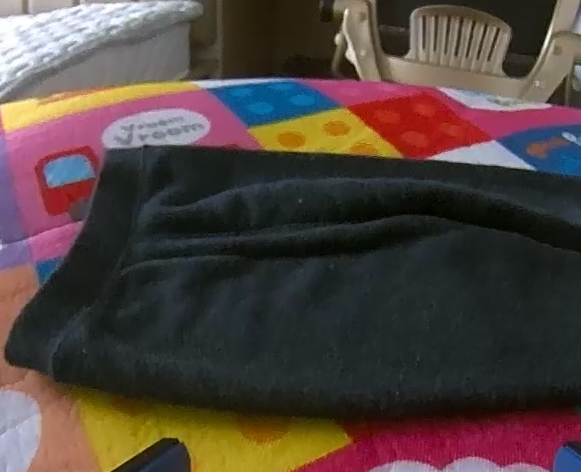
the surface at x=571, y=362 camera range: 0.236 metres.
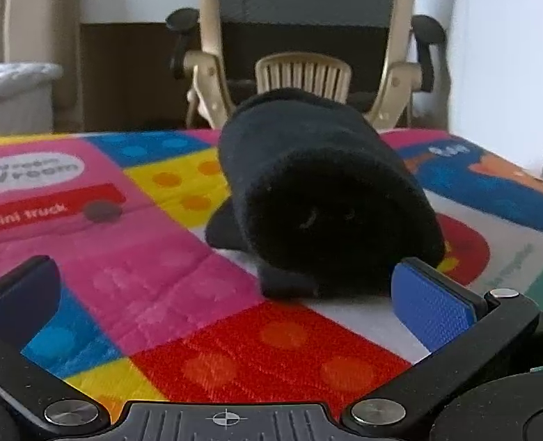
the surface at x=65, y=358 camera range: 0.221 metres.
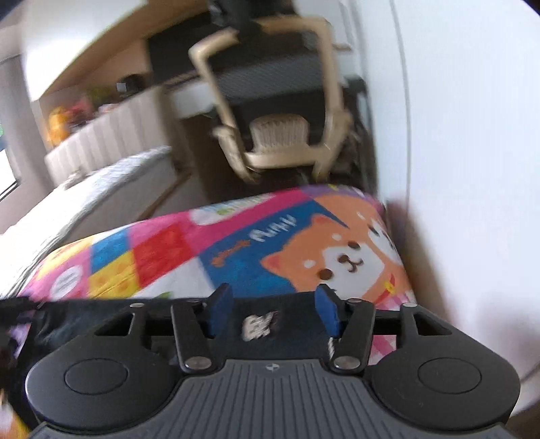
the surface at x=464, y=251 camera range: 0.193 metres.
